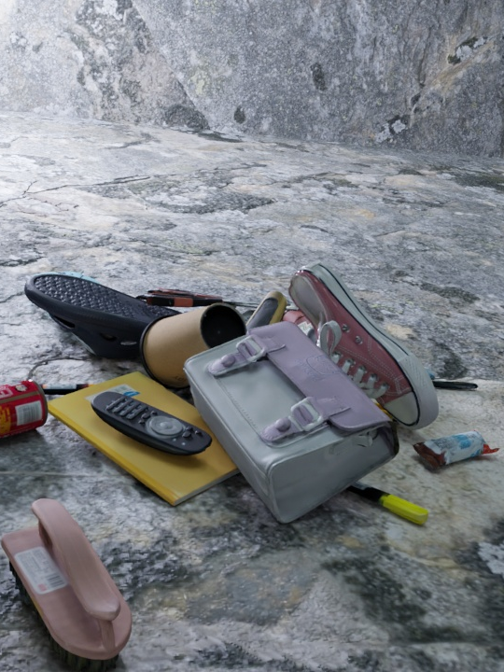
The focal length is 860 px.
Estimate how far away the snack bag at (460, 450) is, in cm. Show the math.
Edges: (426, 464), (497, 447)
Physical span across the view: about 8.3 cm
Span in pixels = sqrt((497 - 426)^2 + (464 - 447)^2) = 73 px
Depth = focal length * physical span / span in pixels = 860 * 8.3 / 73 = 97.8 cm
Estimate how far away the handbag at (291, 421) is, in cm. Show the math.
Edges: (236, 338), (345, 489)
Physical span across the view: about 18.9 cm
Span in pixels = sqrt((345 - 236)^2 + (489 - 338)^2) = 186 px
Depth = focal length * physical span / span in pixels = 860 * 18.9 / 186 = 87.4 cm
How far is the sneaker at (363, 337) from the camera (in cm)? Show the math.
Edges: (292, 275), (434, 419)
Physical span across the view: about 23.7 cm
Span in pixels = sqrt((434 - 292)^2 + (419 - 275)^2) = 202 px
Depth = focal length * physical span / span in pixels = 860 * 23.7 / 202 = 100.9 cm
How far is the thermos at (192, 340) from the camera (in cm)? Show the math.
Edges: (149, 376), (228, 305)
Physical span across the view: about 12.3 cm
Span in pixels = sqrt((228 - 149)^2 + (376 - 305)^2) = 106 px
Depth = focal length * physical span / span in pixels = 860 * 12.3 / 106 = 99.8 cm
